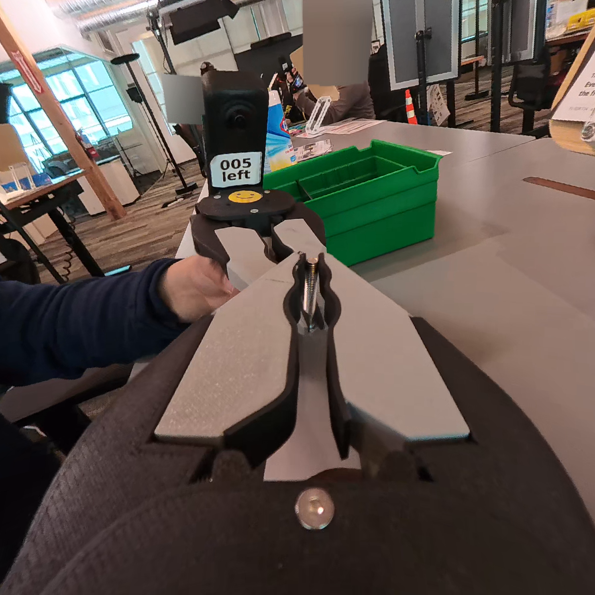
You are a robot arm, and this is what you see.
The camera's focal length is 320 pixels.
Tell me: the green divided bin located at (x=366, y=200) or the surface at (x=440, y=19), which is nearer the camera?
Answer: the green divided bin located at (x=366, y=200)
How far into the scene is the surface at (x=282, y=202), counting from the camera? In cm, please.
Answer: approximately 24.5 cm
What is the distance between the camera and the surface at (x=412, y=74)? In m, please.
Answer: approximately 1.139 m
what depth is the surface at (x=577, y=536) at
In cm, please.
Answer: approximately 5.0 cm
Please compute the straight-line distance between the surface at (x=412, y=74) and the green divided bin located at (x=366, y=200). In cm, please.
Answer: approximately 111.0 cm
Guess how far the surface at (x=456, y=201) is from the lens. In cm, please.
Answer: approximately 47.8 cm
